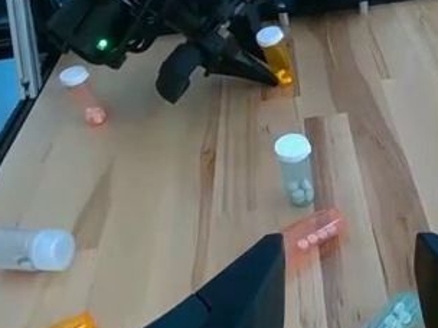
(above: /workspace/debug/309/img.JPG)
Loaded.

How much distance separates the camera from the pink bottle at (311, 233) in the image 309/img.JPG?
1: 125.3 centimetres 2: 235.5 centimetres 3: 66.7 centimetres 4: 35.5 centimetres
4

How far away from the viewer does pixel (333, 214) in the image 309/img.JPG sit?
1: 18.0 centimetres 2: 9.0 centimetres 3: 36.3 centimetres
3

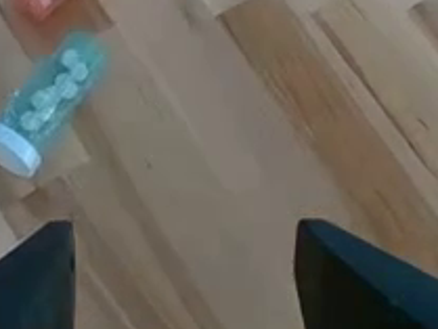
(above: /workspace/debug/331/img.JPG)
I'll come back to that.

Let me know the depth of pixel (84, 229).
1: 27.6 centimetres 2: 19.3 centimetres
1

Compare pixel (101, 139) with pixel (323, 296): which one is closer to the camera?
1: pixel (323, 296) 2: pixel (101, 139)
1

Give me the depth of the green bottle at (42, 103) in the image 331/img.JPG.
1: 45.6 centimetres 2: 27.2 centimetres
2

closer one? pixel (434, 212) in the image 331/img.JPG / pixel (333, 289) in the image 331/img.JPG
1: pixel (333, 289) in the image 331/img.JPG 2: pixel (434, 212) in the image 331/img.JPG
1

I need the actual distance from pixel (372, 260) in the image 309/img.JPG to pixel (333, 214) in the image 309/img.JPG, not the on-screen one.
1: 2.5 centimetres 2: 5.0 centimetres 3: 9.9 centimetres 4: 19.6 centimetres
2

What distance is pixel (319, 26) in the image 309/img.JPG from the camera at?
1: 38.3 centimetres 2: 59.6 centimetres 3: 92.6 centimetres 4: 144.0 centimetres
2

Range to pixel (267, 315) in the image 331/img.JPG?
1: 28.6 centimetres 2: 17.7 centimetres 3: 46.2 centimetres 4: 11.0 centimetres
1

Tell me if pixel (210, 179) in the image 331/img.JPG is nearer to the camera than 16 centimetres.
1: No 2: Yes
1

